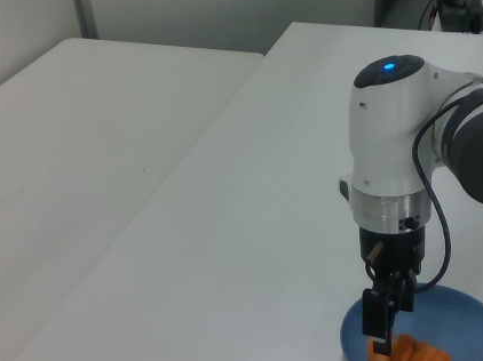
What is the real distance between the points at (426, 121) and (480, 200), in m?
0.097
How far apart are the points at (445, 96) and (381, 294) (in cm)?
22.7
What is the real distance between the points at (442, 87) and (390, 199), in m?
0.126
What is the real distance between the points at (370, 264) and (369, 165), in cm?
13.1
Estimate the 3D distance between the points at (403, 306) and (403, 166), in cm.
25.7
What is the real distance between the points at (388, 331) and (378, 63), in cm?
30.9
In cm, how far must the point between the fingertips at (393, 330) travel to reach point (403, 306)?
4.4
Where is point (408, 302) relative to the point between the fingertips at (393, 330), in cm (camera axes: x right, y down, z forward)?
2.4, -3.3, 2.2
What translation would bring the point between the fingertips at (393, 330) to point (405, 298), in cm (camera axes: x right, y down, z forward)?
2.1, -3.8, 2.1
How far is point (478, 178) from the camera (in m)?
0.657
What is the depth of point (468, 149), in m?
0.653
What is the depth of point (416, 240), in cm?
78.0
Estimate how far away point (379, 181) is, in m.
0.735
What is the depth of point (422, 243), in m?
0.794
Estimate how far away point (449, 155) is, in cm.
70.0
